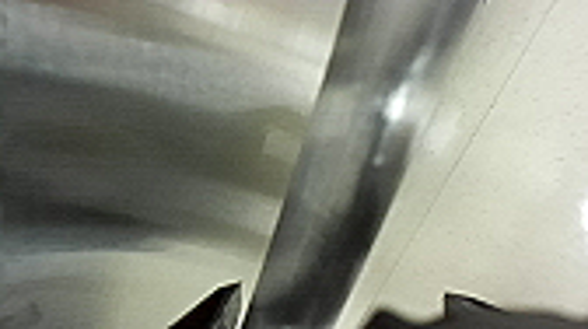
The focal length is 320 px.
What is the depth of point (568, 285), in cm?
79.7
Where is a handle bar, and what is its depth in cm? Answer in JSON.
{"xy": [351, 176], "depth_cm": 11.2}
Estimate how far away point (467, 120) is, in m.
0.693
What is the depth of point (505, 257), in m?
0.767
